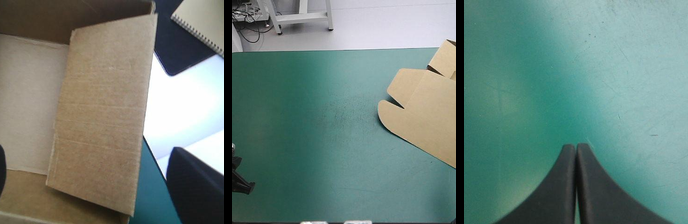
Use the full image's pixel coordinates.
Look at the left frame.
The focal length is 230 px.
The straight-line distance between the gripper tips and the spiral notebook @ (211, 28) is 425 millimetres.
